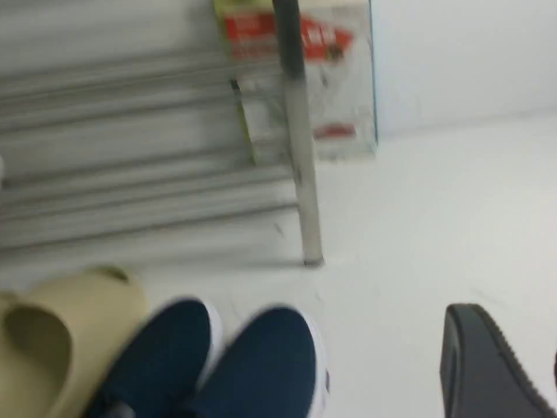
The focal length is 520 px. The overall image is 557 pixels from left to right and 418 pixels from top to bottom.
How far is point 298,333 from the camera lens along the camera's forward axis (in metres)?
0.379

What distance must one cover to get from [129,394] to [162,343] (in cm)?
4.8

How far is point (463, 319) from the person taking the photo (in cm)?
10.6

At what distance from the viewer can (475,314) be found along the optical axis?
10.8 centimetres

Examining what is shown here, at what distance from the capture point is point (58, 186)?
0.641 meters

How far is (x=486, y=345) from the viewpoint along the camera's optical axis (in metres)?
0.094

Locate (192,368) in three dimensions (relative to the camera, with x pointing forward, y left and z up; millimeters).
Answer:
(375, 61, -113)

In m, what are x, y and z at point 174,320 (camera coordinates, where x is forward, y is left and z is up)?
(0.401, 0.078, -0.084)

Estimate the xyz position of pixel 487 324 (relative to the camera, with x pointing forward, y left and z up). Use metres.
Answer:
(0.103, -0.041, -0.023)

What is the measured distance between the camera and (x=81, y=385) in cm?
38.9

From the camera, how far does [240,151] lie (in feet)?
2.051

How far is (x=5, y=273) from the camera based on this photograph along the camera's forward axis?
0.582m

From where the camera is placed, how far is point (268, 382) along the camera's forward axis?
335 mm
